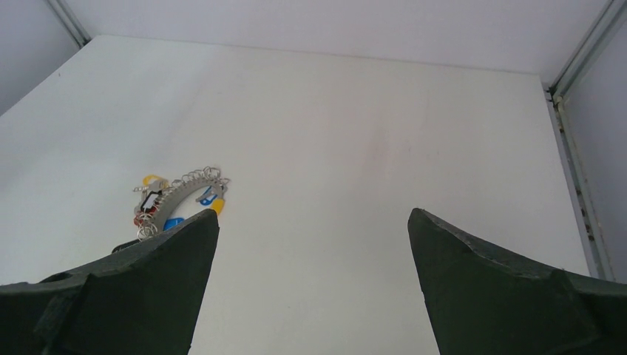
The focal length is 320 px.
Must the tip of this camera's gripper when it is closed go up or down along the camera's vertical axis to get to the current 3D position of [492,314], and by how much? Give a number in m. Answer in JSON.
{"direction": "down", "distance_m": 0.017}

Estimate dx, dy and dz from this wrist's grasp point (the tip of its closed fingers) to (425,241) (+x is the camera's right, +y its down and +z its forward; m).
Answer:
(0.046, 0.008, -0.023)

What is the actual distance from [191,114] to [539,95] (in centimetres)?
68.3

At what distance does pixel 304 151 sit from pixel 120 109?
1.363 ft

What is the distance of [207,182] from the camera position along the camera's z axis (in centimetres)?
53.4

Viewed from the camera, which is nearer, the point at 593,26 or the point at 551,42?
the point at 593,26

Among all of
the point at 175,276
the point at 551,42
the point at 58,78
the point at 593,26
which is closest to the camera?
the point at 175,276

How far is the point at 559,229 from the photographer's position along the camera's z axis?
441 millimetres

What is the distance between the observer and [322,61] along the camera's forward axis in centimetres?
71.4

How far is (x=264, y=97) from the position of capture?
0.651 m

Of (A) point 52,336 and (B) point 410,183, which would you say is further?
(B) point 410,183

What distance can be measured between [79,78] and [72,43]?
0.713ft

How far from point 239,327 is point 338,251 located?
0.161 metres

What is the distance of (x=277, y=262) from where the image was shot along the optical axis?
0.444 m

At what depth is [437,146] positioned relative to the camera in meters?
0.548

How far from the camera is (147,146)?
1.945 ft

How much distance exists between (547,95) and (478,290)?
71.4 cm

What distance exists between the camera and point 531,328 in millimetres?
65

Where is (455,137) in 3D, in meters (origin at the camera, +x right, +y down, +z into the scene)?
(0.244, -0.070, 0.557)

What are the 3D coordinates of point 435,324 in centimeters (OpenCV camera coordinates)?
(4.4, 5.4, 11.6)

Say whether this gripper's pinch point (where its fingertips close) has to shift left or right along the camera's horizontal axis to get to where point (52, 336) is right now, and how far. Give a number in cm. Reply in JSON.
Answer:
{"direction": "left", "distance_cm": 4.5}

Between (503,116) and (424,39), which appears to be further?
(424,39)

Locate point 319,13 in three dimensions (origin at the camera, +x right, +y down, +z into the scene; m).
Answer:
(0.007, -0.343, 0.662)

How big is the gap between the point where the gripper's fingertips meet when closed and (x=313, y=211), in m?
0.341

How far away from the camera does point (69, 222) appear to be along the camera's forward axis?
0.504 metres

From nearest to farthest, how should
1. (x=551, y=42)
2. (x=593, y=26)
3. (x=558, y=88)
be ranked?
1. (x=593, y=26)
2. (x=551, y=42)
3. (x=558, y=88)

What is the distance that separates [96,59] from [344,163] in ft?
2.275
